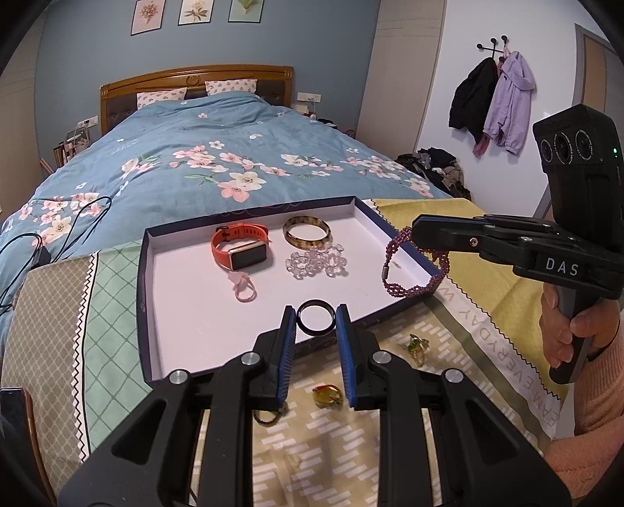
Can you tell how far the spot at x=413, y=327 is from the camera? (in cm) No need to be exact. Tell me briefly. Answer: It's roughly 22 centimeters from the lens.
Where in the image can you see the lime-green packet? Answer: This photo doesn't show any lime-green packet.
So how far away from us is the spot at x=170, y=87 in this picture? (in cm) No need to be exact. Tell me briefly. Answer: The depth is 138 centimeters.
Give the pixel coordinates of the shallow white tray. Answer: x=183, y=296
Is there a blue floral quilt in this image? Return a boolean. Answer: true
